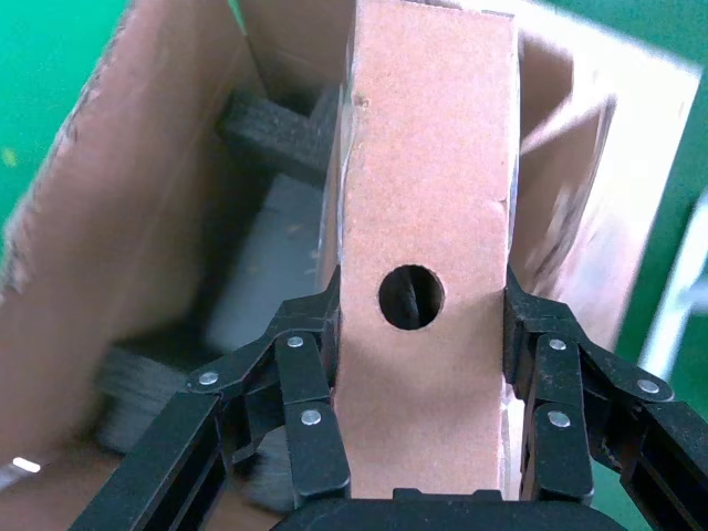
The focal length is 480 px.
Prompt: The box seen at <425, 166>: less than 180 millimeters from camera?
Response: Yes

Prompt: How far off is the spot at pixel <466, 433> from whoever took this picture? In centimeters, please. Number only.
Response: 13.7

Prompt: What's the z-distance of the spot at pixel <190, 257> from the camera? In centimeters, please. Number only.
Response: 50.6

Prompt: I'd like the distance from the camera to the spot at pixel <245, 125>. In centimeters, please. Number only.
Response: 45.9

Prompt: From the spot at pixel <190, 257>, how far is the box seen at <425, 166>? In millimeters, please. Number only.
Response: 412

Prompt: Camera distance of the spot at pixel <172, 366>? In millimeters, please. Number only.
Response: 455

